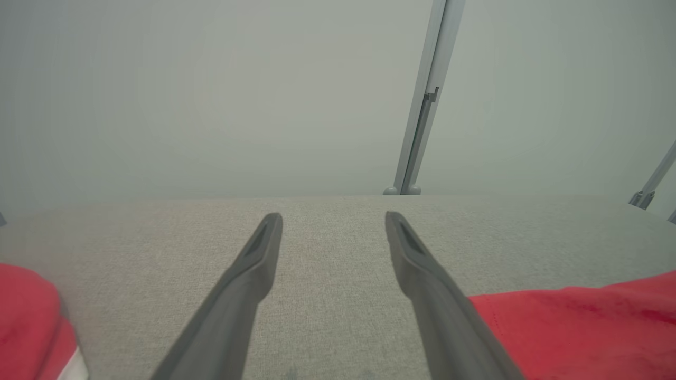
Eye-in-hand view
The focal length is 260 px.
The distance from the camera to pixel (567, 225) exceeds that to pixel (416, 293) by 28 centimeters.
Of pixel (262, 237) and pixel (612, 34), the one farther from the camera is pixel (612, 34).
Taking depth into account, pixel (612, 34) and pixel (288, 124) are 84 centimeters apart.
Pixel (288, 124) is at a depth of 58 centimeters.
